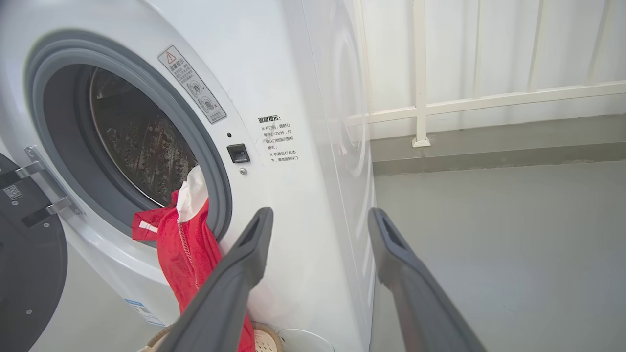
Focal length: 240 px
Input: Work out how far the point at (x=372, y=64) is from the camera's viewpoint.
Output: 794 mm
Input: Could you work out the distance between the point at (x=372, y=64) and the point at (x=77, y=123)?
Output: 771 mm
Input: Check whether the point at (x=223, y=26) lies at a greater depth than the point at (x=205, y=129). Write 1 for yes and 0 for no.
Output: 0
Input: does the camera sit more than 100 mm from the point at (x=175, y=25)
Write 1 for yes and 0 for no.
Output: 1
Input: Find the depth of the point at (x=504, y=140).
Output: 837 mm
